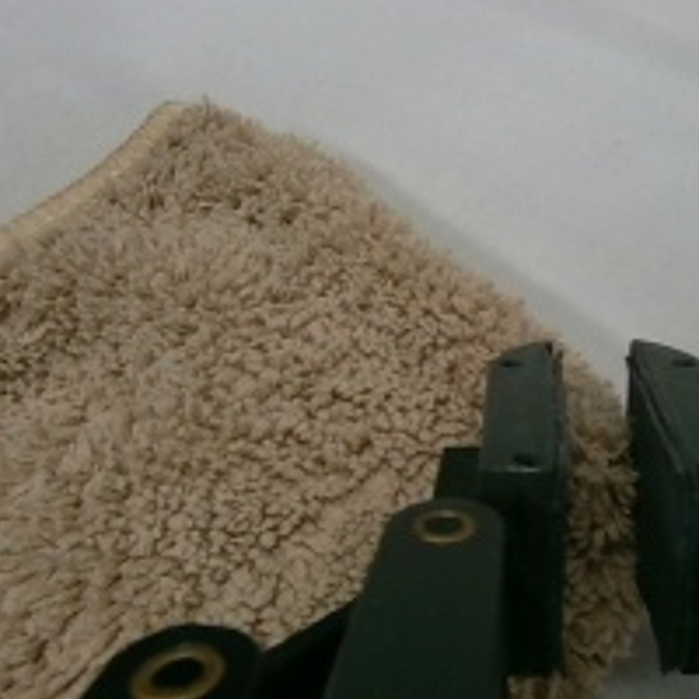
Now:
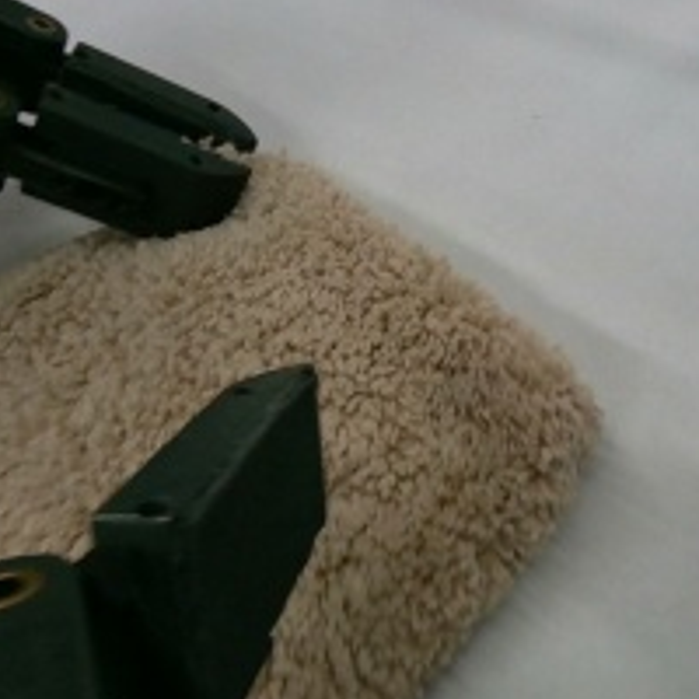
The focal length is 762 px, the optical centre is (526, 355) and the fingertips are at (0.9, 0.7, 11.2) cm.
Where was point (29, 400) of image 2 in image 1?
[15, 439]
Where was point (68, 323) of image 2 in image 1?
[55, 352]
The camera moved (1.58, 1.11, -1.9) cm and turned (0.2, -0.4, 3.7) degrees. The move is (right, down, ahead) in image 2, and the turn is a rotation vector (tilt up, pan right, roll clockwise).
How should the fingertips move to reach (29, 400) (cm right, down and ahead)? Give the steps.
Match in image 1: (15, 439)
Lens distortion: small
Corrected for the turn = (15, 439) rotated by (-0.2, 0.4, -3.7) degrees = (29, 474)
Disparity in y = 474 - 400 = 74 px
Pixels from centre = 474 - 355 = 119 px
Depth = (focal length * move down - pixels from centre * move ahead) / disparity = (762 * 1.11 - 119 * (-1.9)) / 74 = (845.82 - (-226.1)) / 74 = 1071.92 / 74 = 14.5 cm
Right of the camera = (x - centre x) * depth / focal length = (29 - 526) * 14.5 / 762 = -9.5 cm
Down from the camera = (y - centre y) * depth / focal length = (400 - 355) * 14.5 / 762 = 0.9 cm
Offset = (right, down, depth) - fingertips = (-9.5, 0.9, 14.5) - (0.9, 0.7, 11.2) = (-10.4, 0.2, 3.3) cm
Would the fingertips close on that exact spot? no
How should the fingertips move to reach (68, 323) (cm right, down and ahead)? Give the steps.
Match in image 1: (55, 352)
Lens distortion: small
Corrected for the turn = (55, 352) rotated by (-0.2, 0.4, -3.7) degrees = (63, 385)
Disparity in y = 385 - 323 = 62 px
Pixels from centre = 385 - 355 = 30 px
Depth = (focal length * move down - pixels from centre * move ahead) / disparity = (762 * 1.11 - 30 * (-1.9)) / 62 = (845.82 - (-57)) / 62 = 902.82 / 62 = 14.6 cm
Right of the camera = (x - centre x) * depth / focal length = (68 - 526) * 14.6 / 762 = -8.8 cm
Down from the camera = (y - centre y) * depth / focal length = (323 - 355) * 14.6 / 762 = -0.6 cm
Offset = (right, down, depth) - fingertips = (-8.8, -0.6, 14.6) - (0.9, 0.7, 11.2) = (-9.7, -1.3, 3.4) cm
Would the fingertips close on that exact spot? no
